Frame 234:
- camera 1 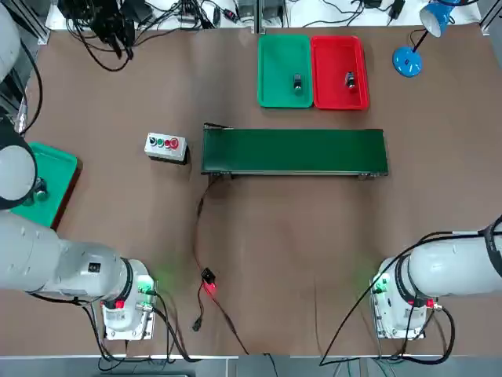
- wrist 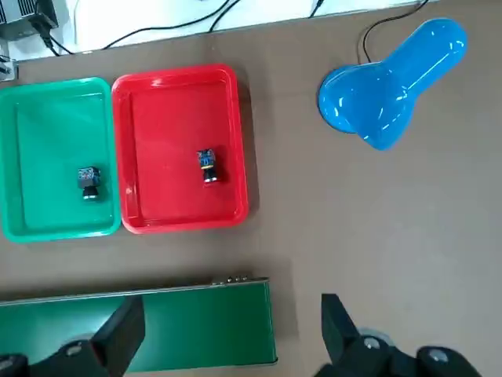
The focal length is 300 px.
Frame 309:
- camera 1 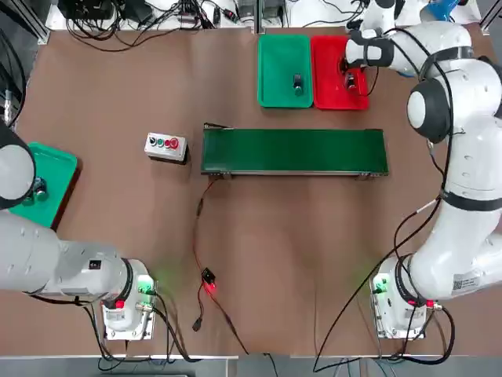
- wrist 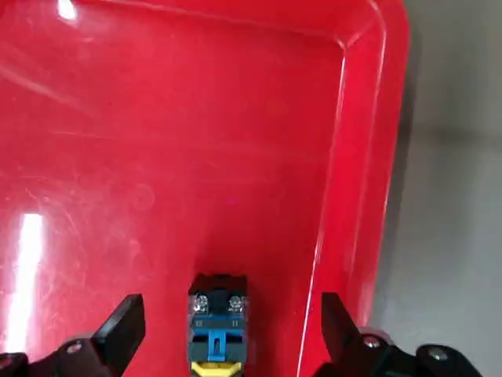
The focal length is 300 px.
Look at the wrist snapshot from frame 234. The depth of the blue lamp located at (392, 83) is 31.9 centimetres.
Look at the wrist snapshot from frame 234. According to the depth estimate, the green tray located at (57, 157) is 66.6 centimetres from the camera.
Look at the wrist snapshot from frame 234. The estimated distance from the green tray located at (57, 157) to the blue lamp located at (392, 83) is 67.5 centimetres.
